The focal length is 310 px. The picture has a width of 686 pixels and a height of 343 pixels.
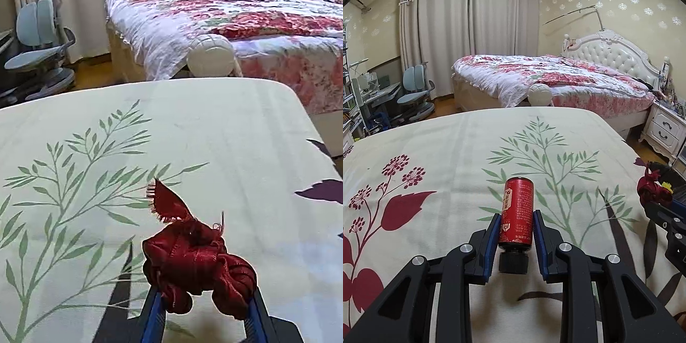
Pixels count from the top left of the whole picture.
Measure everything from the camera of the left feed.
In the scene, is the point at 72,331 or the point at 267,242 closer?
the point at 72,331

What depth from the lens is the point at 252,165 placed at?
235 millimetres

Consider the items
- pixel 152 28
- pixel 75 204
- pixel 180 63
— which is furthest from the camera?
pixel 152 28

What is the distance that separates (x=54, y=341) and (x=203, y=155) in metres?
0.174

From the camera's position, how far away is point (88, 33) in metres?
2.610

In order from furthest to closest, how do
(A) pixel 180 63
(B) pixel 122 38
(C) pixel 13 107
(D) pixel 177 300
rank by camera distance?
(B) pixel 122 38 → (A) pixel 180 63 → (C) pixel 13 107 → (D) pixel 177 300

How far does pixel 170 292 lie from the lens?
0.350 ft

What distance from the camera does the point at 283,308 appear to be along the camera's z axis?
140 mm

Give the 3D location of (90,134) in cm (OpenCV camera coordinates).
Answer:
(-8.0, -3.8, 30.2)

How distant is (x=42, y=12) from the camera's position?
206.7 cm

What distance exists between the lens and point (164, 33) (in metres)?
0.674

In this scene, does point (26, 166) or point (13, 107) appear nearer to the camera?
point (26, 166)

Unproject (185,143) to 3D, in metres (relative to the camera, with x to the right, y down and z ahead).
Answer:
(0.012, -0.023, 0.267)

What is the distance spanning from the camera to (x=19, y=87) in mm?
2386

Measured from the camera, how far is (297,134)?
0.271 meters

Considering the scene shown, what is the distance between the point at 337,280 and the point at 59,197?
20.0 centimetres

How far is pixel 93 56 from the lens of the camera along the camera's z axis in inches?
108.80

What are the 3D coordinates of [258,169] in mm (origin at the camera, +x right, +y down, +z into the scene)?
(65, -2, 230)

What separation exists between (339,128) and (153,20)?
2.085 ft

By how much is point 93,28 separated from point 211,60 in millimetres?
2449

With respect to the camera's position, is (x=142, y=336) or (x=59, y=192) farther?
(x=59, y=192)

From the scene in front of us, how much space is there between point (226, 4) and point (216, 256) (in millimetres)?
1034

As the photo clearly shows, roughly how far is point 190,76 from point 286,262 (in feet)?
1.725
